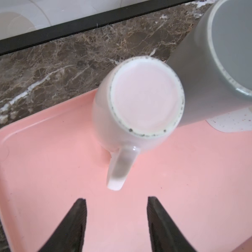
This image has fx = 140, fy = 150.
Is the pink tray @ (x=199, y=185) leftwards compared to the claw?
Nope.

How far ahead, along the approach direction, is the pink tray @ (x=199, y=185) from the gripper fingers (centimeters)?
7.5 cm.

